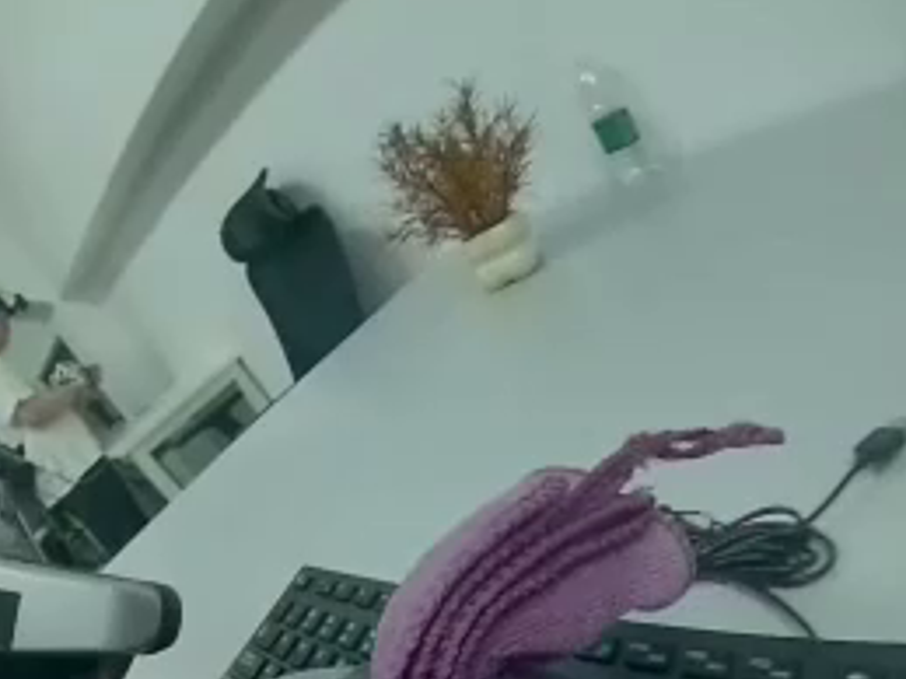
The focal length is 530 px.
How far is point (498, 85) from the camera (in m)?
0.856
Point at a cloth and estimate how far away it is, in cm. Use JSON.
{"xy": [578, 547], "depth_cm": 10.2}
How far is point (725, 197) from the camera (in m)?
0.520
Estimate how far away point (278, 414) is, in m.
0.793
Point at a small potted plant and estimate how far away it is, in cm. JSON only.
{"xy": [453, 169], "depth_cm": 62.3}
